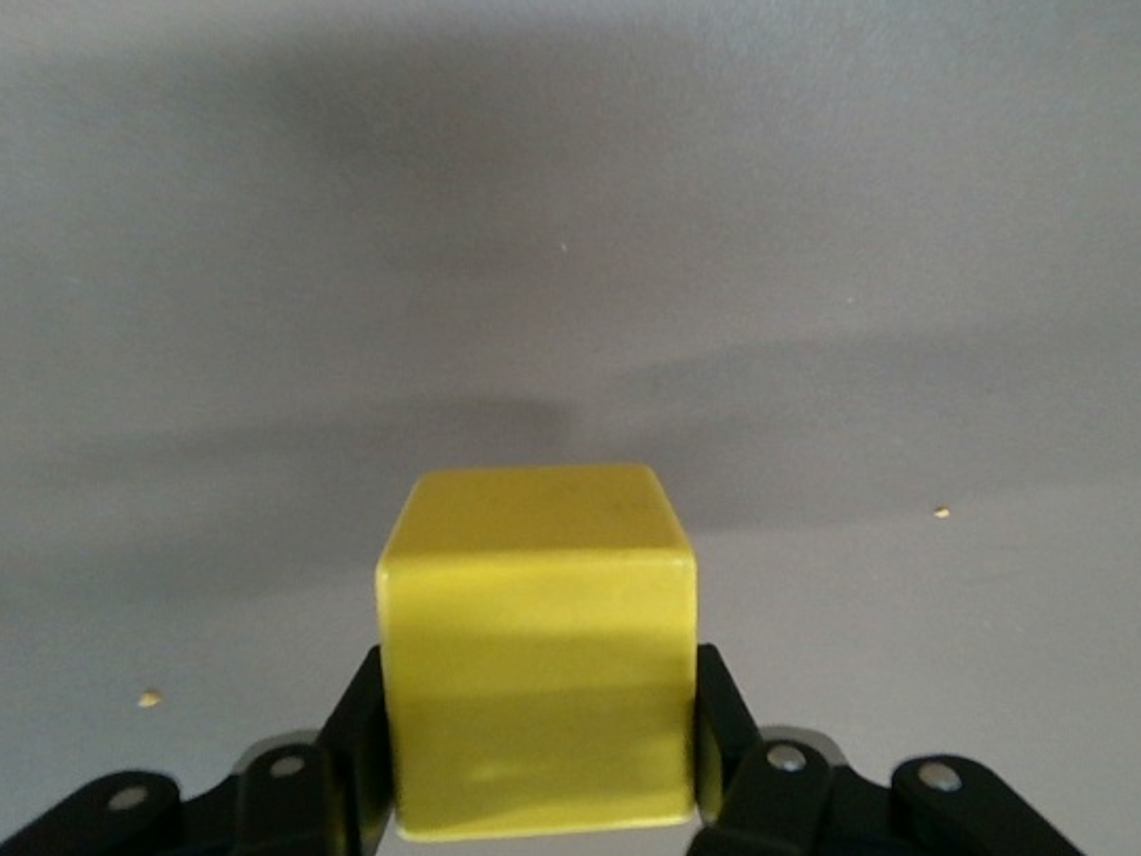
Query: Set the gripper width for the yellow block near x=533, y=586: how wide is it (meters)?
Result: Something like 0.047 meters.
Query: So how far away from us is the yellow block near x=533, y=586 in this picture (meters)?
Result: 0.121 meters, roughly.
